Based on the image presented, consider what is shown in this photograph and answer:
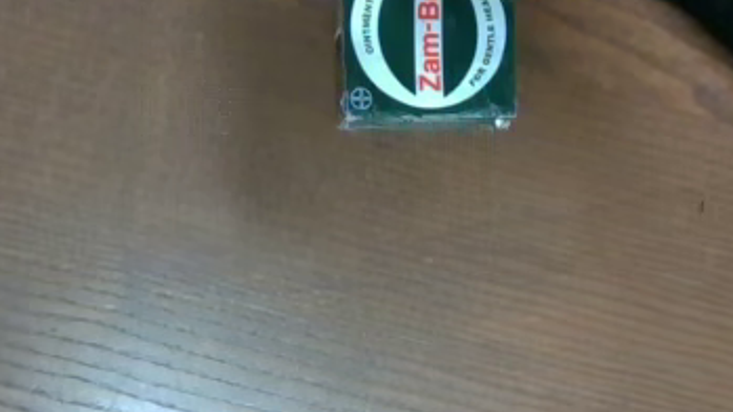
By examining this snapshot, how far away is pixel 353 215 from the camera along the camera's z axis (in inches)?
10.39

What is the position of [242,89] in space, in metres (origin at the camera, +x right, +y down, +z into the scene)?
(-0.046, -0.043, 0.260)

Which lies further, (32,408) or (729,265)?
(729,265)

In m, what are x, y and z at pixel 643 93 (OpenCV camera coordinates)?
(0.113, -0.046, 0.280)

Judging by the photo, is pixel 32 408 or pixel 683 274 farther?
pixel 683 274

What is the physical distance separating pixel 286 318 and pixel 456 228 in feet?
0.25

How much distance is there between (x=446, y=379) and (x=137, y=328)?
0.12 metres

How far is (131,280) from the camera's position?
25.3cm

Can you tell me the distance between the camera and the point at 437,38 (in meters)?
0.24

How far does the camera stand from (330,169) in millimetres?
263

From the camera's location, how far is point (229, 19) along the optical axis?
0.852 feet

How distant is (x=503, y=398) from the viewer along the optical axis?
0.886 feet

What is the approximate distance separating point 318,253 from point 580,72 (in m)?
0.13

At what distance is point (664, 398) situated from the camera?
279 mm

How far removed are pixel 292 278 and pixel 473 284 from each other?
0.234 ft

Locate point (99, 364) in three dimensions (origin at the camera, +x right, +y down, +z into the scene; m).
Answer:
(-0.099, 0.059, 0.251)

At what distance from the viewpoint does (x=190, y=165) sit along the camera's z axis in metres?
0.26

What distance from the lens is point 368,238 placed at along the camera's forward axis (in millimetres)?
265

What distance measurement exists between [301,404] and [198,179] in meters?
0.09

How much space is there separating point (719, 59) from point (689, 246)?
0.08m
